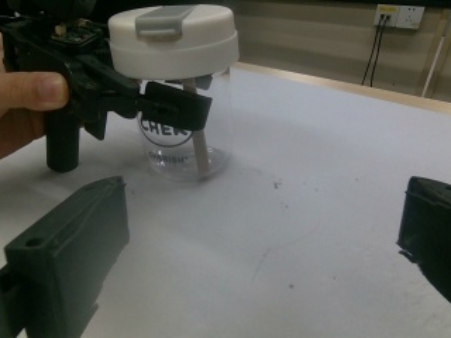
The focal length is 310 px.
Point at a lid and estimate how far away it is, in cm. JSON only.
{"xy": [174, 41], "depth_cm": 16.6}
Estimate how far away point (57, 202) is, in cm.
22.1
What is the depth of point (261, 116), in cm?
33.6
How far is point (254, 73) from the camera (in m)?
0.460
